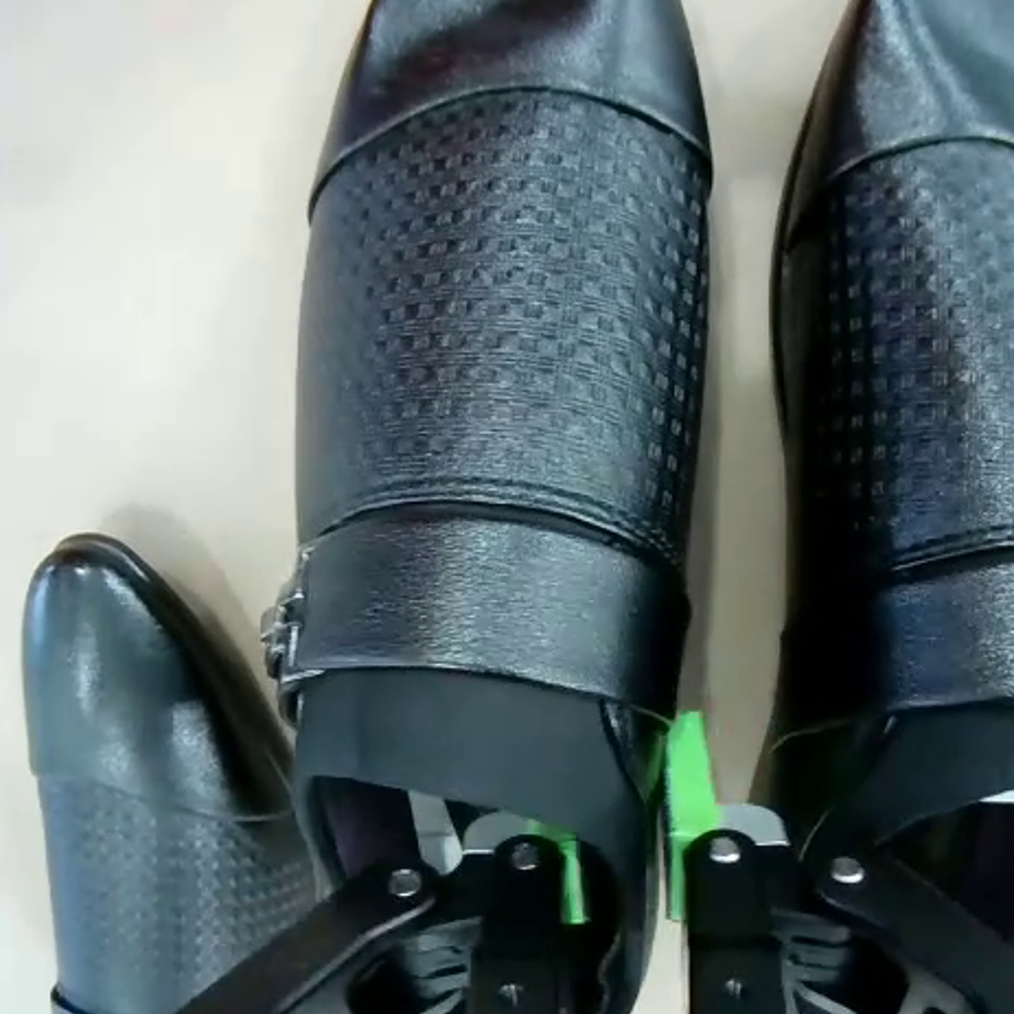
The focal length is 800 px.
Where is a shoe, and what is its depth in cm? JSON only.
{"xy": [482, 614], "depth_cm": 10.7}
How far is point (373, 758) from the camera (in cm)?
10.3
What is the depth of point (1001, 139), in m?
0.128
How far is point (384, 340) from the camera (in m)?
0.121
